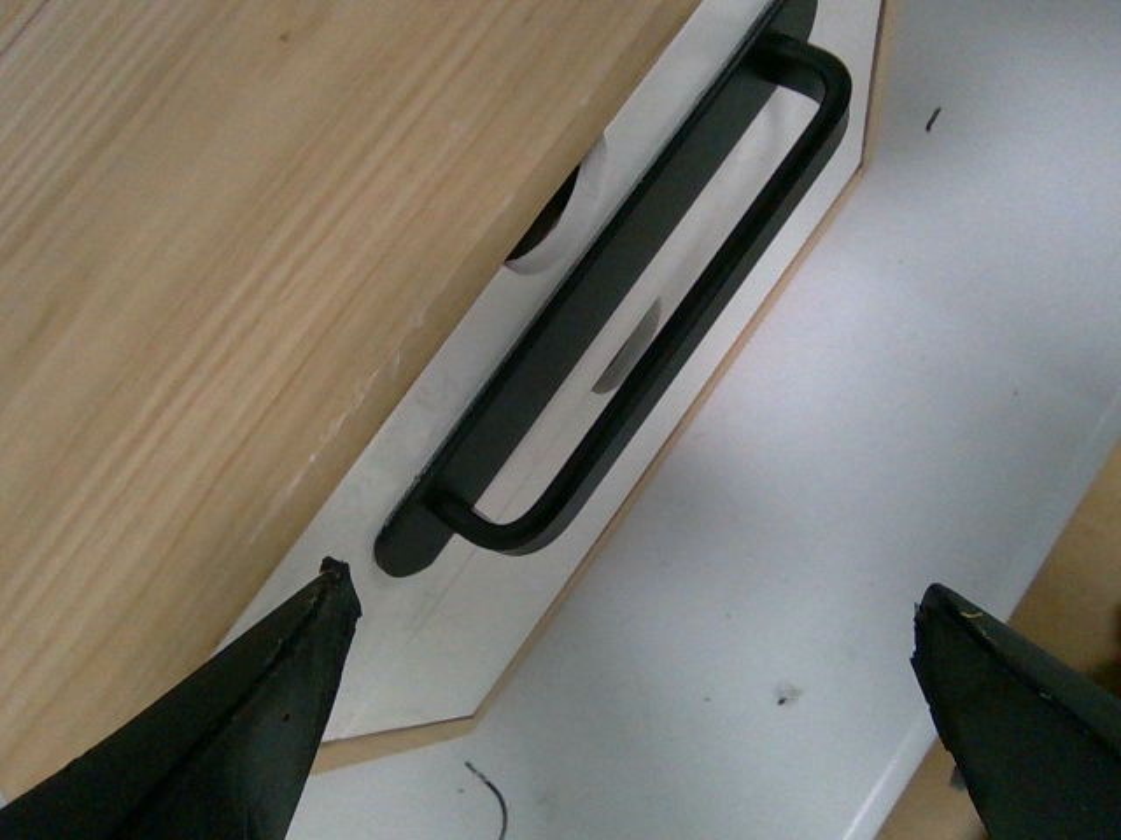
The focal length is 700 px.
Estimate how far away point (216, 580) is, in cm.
14.8
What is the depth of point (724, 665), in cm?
30.9
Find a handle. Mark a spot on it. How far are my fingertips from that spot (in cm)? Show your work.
Where the fingertips would meet: at (621, 577), depth: about 10.2 cm
Handle: at (438, 511), depth: about 18.4 cm
Forward = object depth - fingertip depth = 18.4 - 10.2 = 8.2 cm
Right of the fingertips: about -4.1 cm
Down from the fingertips: about 0.0 cm
Total distance = sqrt(forward^2 + right^2 + down^2) = sqrt(8.2^2 + (-4.1)^2 + 0.0^2) = 9.2 cm
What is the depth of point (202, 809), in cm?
6.8
